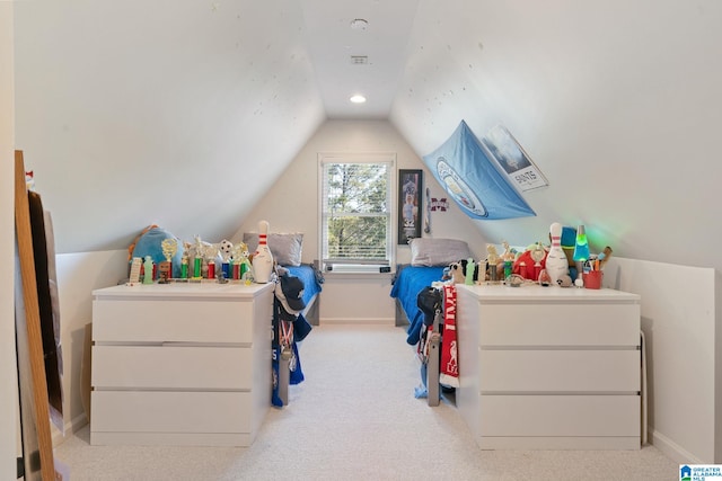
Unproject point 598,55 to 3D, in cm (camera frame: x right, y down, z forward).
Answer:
(81, -63, 134)

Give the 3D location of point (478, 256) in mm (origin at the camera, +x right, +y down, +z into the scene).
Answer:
(1274, 171, 4266)

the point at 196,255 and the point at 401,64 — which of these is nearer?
the point at 196,255

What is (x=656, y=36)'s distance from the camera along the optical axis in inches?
44.1

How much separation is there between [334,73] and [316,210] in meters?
1.61

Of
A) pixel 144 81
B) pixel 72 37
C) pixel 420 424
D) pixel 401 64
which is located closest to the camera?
pixel 72 37

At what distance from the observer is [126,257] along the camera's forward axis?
228 cm

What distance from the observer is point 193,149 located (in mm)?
2213

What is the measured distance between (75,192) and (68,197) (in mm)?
35

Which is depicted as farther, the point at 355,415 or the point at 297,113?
the point at 297,113

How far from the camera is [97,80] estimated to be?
52.2 inches

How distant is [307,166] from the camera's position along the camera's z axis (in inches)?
169

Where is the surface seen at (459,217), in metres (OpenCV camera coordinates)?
(1.06, -0.24, 4.26)

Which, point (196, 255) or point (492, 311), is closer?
point (492, 311)

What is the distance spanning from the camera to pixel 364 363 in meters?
2.92

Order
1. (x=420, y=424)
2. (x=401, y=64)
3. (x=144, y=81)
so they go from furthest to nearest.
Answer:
(x=401, y=64) > (x=420, y=424) > (x=144, y=81)

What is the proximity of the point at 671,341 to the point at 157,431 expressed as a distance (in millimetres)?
2267

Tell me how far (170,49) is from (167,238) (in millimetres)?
1142

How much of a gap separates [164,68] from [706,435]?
253 centimetres

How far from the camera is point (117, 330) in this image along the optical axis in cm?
172

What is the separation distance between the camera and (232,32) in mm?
1763

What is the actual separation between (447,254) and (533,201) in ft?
4.97

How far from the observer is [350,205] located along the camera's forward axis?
440 centimetres
